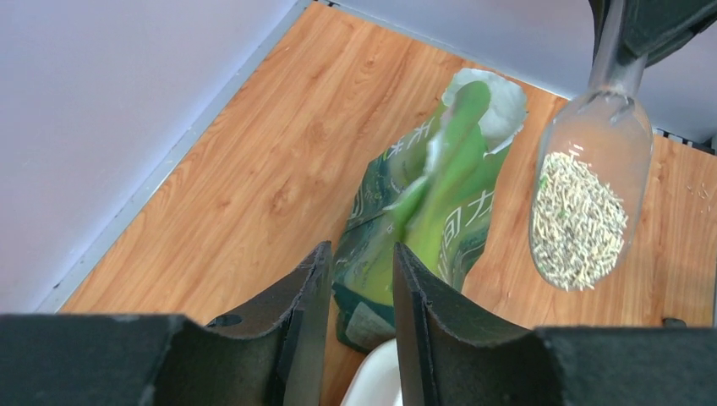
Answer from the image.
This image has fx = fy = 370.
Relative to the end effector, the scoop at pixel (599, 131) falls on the right.
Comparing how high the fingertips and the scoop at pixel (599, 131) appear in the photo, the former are lower.
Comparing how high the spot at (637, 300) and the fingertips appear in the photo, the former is lower.
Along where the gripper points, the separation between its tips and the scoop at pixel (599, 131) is 89 millimetres.
